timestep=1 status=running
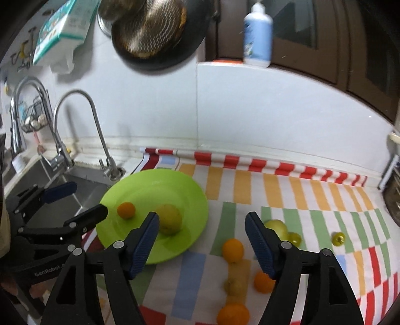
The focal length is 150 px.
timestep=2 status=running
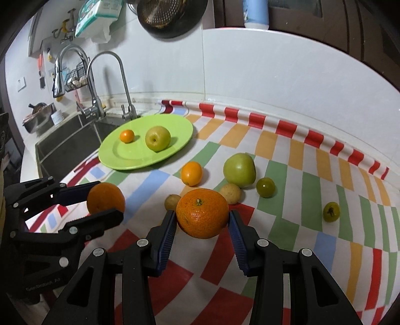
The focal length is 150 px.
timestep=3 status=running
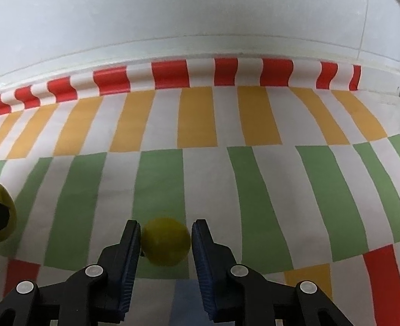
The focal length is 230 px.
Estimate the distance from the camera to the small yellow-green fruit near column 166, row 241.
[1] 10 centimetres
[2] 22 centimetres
[1]
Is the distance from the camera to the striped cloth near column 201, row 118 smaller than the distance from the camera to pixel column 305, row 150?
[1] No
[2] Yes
[1]
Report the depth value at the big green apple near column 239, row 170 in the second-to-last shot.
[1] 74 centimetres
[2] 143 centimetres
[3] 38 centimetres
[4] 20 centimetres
[4]
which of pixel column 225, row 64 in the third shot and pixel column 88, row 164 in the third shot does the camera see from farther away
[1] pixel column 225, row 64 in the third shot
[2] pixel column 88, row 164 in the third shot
[1]
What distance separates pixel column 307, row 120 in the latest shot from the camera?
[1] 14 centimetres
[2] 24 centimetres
[2]
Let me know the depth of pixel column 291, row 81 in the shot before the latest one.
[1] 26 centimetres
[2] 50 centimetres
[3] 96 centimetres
[1]
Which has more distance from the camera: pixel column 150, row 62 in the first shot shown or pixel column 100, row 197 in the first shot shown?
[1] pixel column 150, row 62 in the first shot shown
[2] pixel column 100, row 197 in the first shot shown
[2]
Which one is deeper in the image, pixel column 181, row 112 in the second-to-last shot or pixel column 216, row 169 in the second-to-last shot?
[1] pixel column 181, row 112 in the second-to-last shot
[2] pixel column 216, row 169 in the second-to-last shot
[1]
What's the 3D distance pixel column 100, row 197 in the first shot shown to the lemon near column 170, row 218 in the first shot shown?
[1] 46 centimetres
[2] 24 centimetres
[2]
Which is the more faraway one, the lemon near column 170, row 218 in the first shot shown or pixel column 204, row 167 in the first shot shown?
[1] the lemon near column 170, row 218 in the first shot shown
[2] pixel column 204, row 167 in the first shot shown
[2]
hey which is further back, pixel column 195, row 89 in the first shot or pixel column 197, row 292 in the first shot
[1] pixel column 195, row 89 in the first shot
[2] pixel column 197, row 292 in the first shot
[1]
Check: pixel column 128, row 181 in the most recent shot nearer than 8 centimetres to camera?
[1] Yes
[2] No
[2]
